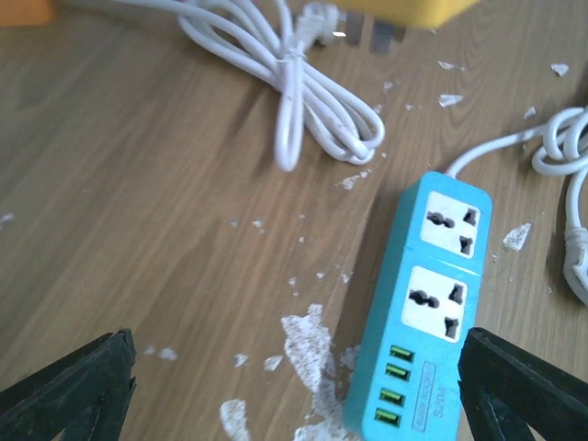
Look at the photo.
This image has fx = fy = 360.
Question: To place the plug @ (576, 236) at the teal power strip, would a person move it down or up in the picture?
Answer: down

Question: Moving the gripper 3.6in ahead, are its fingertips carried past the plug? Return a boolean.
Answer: false

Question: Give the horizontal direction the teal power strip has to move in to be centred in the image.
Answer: left

